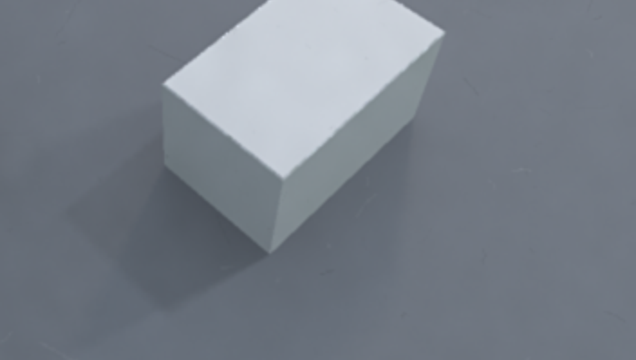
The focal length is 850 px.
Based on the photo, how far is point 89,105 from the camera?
43.8 cm

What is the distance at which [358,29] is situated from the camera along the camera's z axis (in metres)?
0.40

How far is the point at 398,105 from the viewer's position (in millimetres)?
420

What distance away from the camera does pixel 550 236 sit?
43.3 centimetres

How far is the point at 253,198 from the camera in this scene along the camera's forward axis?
37.9cm

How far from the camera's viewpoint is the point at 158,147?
430 millimetres

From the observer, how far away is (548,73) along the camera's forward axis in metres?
0.49

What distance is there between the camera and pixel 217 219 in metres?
0.41
